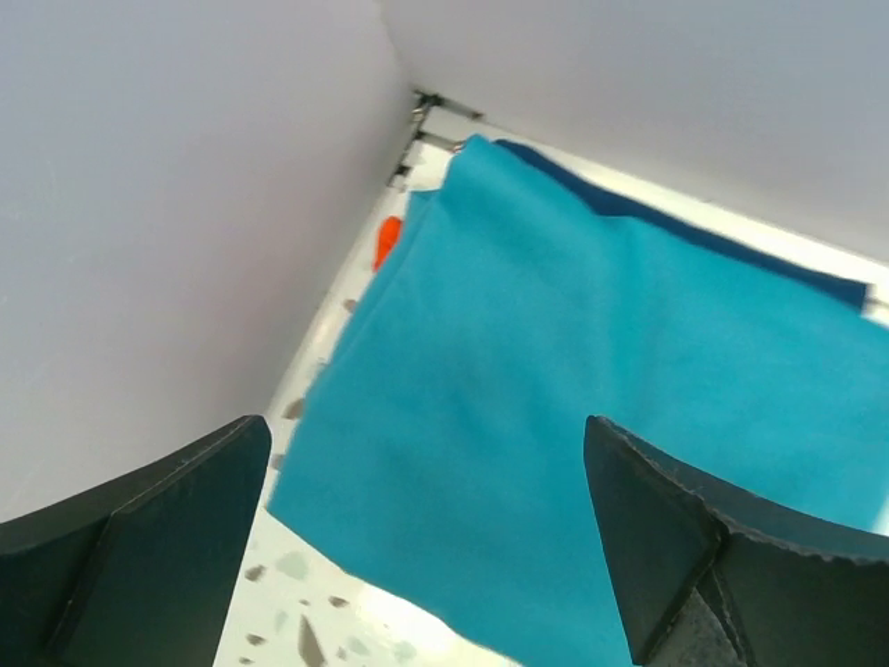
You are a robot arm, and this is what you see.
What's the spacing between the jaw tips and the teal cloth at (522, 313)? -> The gap is 138 mm.
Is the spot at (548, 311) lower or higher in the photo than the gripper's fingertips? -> The spot at (548, 311) is higher in the photo.
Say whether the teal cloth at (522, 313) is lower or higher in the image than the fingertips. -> The teal cloth at (522, 313) is higher in the image.
